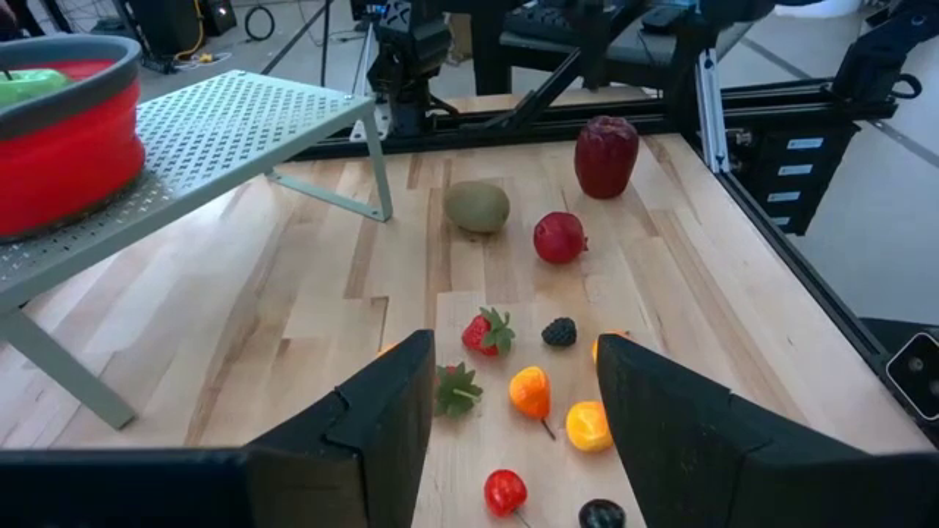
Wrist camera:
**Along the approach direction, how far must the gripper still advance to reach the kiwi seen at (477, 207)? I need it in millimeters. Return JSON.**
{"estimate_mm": 366}

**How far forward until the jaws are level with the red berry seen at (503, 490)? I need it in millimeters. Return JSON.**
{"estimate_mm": 116}

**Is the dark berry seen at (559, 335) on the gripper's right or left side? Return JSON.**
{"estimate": "right"}

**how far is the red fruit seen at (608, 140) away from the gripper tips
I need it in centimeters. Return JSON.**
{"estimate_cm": 42.1}

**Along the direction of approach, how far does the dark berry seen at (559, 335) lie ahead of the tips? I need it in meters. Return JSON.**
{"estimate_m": 0.230}

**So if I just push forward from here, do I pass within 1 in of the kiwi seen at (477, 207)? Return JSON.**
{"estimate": false}

